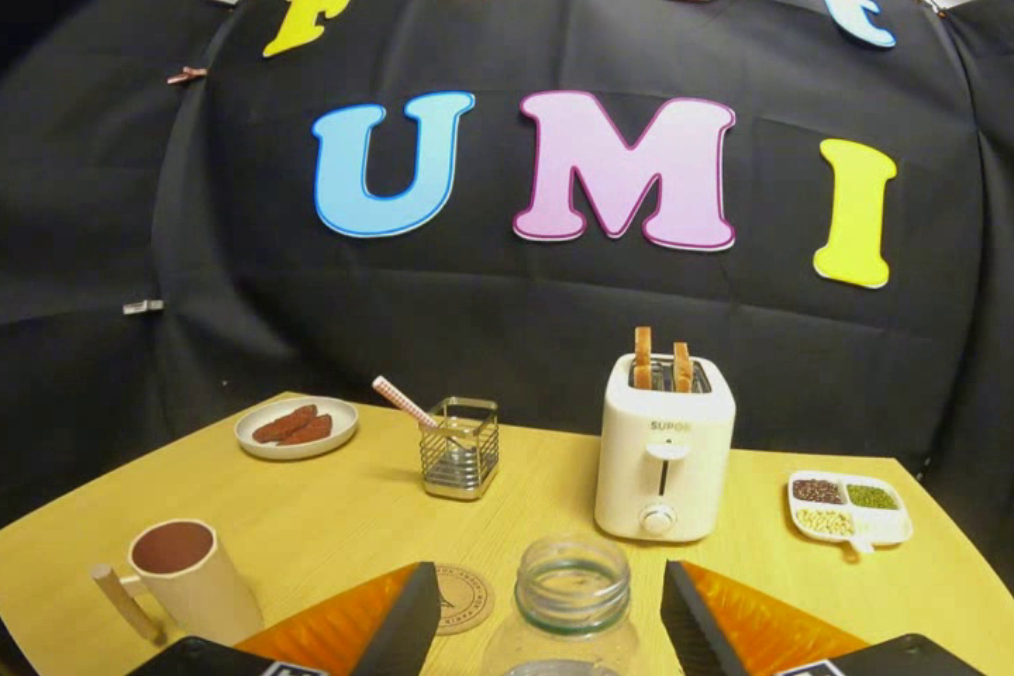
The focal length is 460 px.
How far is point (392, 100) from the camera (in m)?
0.626
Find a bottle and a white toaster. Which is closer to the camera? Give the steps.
Bottle: at (558, 665), depth ≈ 12.7 cm
White toaster: at (665, 430), depth ≈ 38.8 cm
Compare the depths: 12.7 < 38.8
Answer: bottle
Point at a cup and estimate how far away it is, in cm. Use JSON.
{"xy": [195, 573], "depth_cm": 20.2}
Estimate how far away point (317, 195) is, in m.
0.685
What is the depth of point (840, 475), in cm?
52.7
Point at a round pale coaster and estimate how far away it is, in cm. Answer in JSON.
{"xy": [465, 587], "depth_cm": 35.5}
